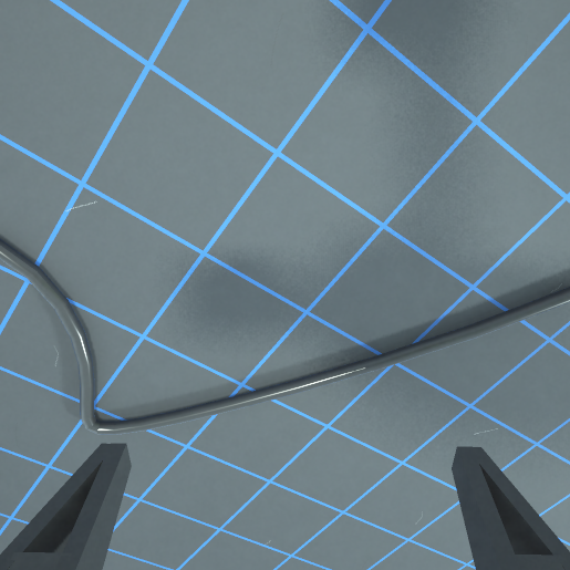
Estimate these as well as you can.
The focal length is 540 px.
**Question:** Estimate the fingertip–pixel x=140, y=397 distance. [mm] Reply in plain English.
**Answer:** Measured at the fingertips, my distance to pixel x=140, y=397 is 144 mm.

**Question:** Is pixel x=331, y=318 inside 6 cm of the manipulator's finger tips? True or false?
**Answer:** false

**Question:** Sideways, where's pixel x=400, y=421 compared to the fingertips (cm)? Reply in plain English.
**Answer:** To be in line with pixel x=400, y=421, the fingertips should slide 4.5 cm to the right.

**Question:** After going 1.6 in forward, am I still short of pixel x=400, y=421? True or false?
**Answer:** true

